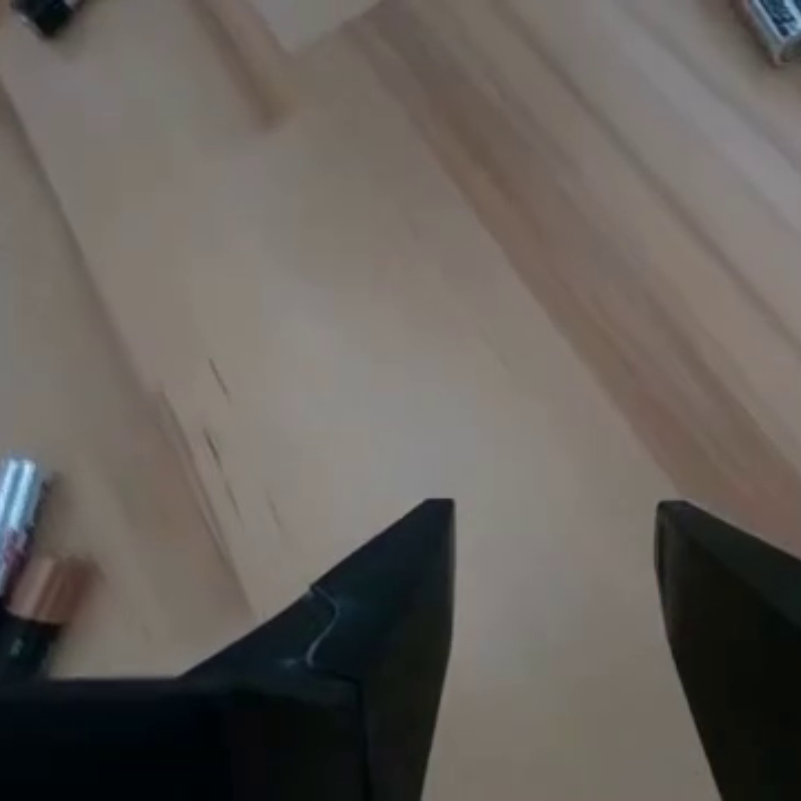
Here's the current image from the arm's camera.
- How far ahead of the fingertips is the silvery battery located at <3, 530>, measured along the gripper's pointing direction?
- 72 mm
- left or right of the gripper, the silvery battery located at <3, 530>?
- Left
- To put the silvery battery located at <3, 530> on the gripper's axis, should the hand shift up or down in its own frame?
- Down
